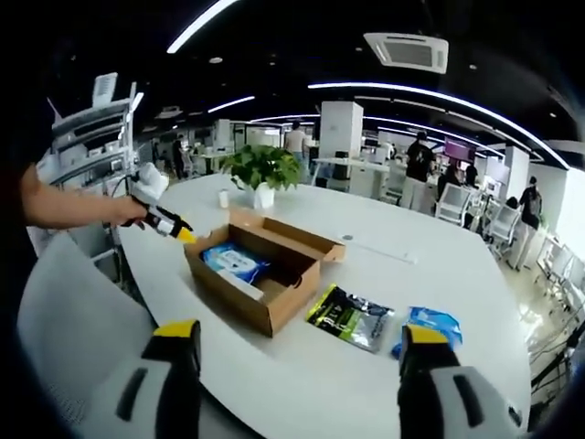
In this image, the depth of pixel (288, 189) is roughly 48.0 inches.
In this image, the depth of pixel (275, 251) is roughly 17.3 inches.
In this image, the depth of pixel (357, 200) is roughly 42.9 inches.
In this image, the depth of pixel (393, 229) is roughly 29.5 inches.
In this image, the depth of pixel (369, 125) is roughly 218.9 inches.
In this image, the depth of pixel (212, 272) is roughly 13.4 inches.
